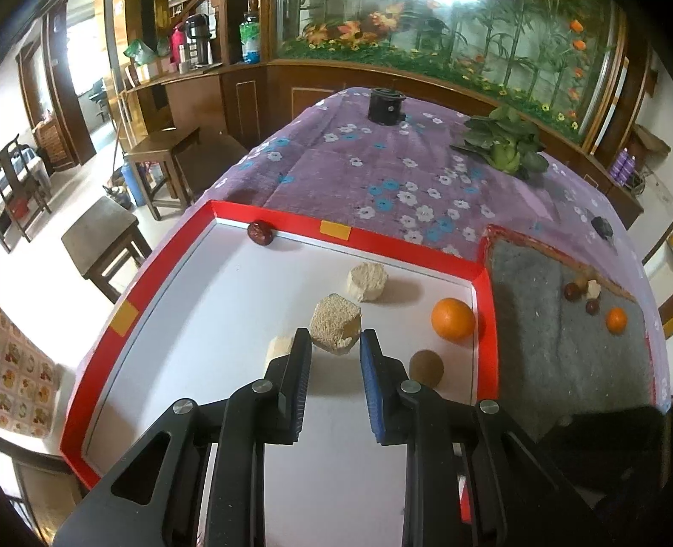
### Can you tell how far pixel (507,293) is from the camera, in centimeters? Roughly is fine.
21 centimeters

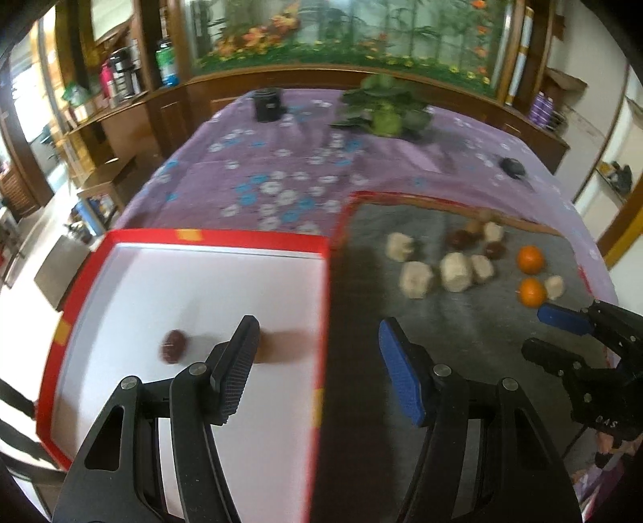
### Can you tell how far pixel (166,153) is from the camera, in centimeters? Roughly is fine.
117 centimeters

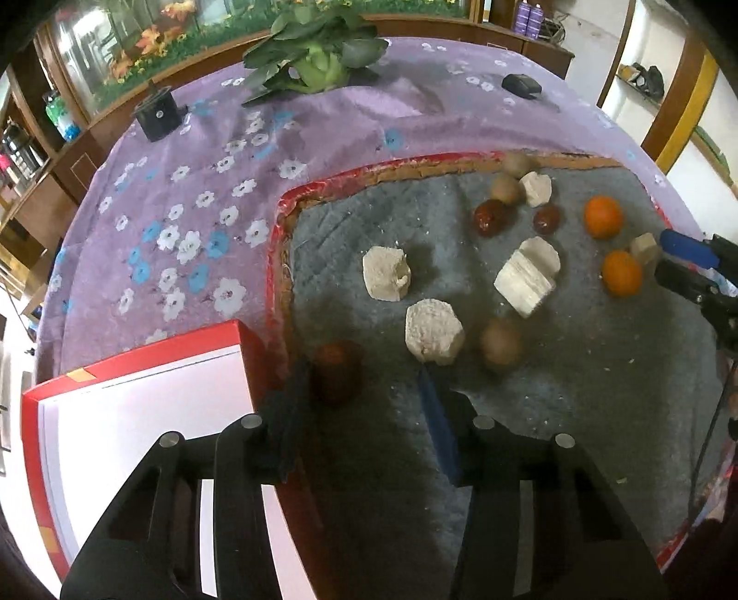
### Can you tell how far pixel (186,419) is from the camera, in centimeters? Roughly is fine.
12 centimeters

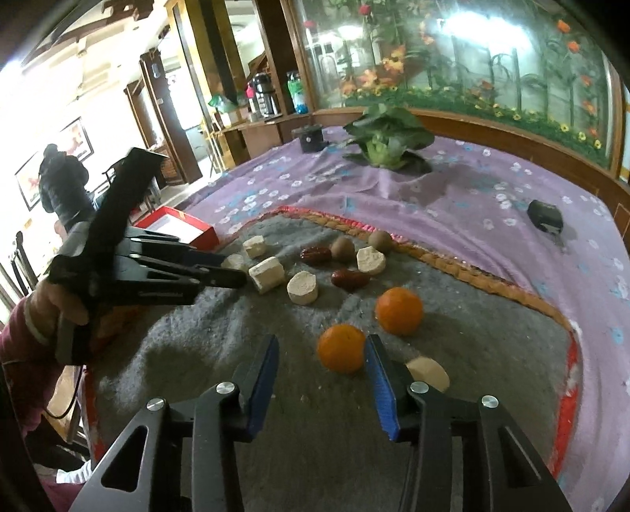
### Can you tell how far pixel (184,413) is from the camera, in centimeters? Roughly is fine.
6 centimeters

